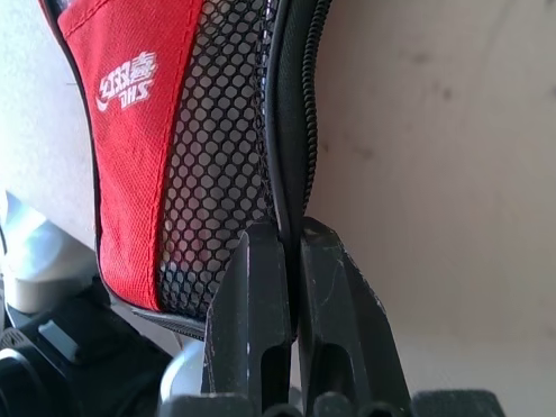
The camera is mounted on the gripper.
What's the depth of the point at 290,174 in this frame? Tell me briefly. 11.2 cm.
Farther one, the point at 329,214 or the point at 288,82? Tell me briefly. The point at 329,214.
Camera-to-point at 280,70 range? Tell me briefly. 11.2 cm from the camera.
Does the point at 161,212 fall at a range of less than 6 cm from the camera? nope
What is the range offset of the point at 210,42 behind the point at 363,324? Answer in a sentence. Depth difference is 3.8 cm.
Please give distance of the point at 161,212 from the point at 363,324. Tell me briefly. About 6.9 cm apart.
